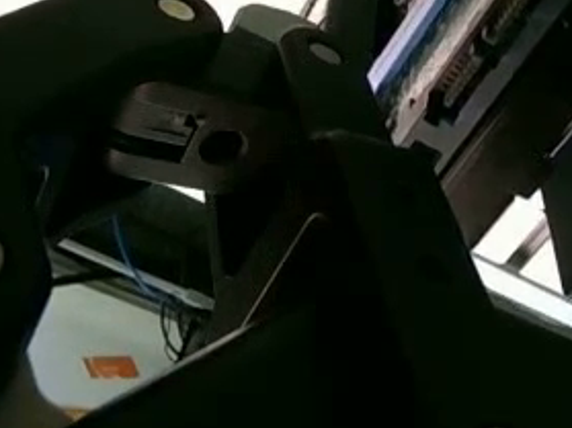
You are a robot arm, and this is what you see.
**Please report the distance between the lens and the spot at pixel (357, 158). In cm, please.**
About 9.1cm.

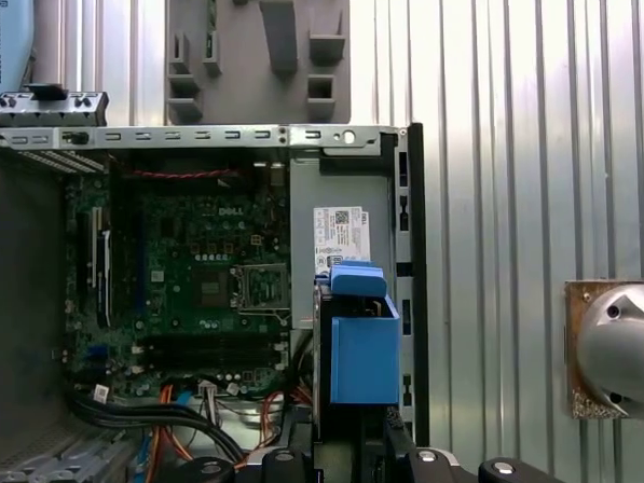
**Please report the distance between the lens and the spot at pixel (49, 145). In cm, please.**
About 31.3cm.

